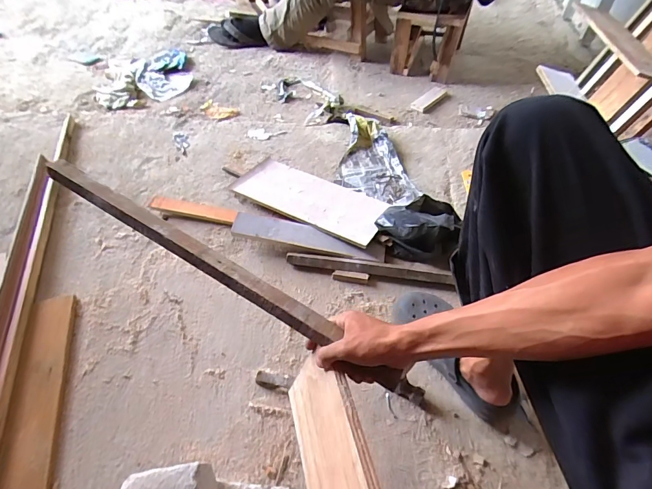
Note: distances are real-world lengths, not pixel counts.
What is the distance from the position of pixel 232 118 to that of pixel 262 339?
0.799m

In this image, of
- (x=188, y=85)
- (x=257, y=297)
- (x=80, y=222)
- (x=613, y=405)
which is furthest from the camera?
(x=188, y=85)

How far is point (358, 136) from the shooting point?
1112mm

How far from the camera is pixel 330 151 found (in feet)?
3.654

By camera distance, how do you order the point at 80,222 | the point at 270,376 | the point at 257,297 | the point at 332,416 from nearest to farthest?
1. the point at 332,416
2. the point at 257,297
3. the point at 270,376
4. the point at 80,222

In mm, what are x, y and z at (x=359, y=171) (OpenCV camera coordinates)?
(96, -207, 1071)

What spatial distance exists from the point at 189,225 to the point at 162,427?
467mm

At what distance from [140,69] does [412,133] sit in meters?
1.020

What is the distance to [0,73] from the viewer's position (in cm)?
143.6

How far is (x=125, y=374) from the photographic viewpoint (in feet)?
2.407

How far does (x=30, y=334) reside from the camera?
2.536 feet

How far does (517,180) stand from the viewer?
41.1cm

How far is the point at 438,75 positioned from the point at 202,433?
140.7cm

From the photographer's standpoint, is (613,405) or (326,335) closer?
(613,405)

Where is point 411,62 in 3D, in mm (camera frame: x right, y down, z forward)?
(340, -729, 1523)

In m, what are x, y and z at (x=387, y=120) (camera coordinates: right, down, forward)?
(0.202, -0.405, 1.242)

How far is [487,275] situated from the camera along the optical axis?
1.643ft

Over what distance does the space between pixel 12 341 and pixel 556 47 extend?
7.238ft

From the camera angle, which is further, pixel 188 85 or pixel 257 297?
pixel 188 85

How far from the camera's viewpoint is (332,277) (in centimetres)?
85.2

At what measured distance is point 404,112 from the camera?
4.301 ft

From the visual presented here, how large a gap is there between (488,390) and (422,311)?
0.176 m

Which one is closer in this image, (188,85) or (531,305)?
(531,305)
